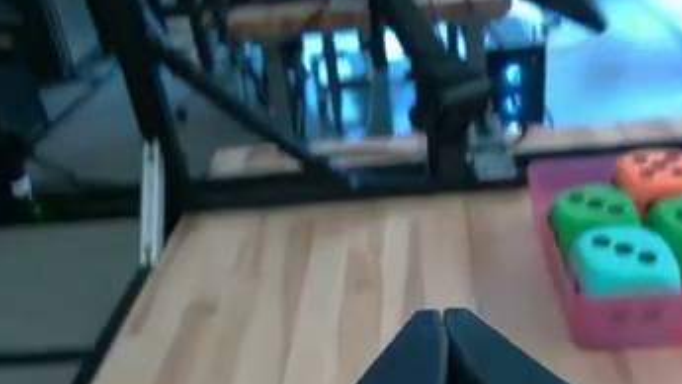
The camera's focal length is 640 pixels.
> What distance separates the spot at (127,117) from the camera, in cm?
364.4 cm
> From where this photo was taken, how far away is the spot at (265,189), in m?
0.885 m
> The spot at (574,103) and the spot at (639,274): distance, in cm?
265.8 cm
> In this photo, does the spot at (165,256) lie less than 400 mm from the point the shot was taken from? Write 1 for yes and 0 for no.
0
